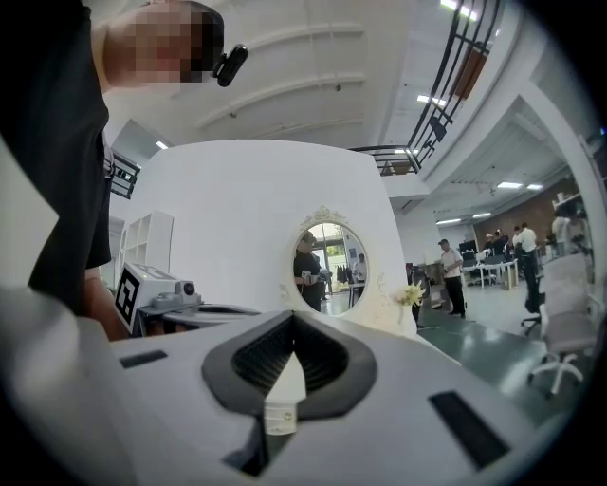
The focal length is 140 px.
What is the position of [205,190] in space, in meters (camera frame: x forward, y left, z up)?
(1.163, 0.890, 0.494)

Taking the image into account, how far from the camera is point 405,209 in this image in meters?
3.283

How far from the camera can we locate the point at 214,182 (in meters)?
1.155

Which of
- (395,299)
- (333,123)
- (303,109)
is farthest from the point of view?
(333,123)

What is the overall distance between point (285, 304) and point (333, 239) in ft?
1.624

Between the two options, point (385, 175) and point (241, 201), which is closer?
point (241, 201)

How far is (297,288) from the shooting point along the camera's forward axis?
85.7 cm

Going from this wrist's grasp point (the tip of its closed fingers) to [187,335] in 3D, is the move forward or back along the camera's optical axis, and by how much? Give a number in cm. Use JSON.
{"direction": "back", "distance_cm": 4.8}

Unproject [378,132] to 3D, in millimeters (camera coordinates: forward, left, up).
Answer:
(3118, -2195, 3078)

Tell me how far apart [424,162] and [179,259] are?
13.491ft

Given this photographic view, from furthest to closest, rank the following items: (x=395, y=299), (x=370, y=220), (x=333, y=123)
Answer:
(x=333, y=123) → (x=370, y=220) → (x=395, y=299)

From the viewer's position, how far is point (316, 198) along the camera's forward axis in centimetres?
93.0

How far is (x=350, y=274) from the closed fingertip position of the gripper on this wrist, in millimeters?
812

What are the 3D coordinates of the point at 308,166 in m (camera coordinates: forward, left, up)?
(1.000, -0.064, 0.572)

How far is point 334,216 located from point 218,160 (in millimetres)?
1274

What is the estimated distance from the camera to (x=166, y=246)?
1.103 metres

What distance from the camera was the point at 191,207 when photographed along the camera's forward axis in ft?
3.820

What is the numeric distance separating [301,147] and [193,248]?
4.056 ft

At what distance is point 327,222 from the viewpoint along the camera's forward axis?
2.895ft

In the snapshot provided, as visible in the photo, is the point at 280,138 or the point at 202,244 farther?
the point at 280,138

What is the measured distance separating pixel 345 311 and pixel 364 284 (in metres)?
0.200

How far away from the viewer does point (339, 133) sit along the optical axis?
3.790m

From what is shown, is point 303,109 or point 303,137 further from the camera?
point 303,137

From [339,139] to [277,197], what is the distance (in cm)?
429.3

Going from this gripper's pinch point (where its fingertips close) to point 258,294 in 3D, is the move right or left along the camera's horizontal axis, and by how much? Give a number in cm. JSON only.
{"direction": "left", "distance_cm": 25.8}

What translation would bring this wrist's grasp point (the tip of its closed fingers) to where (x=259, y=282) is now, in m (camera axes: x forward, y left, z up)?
(0.774, 0.253, -0.200)

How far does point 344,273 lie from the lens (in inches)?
33.51
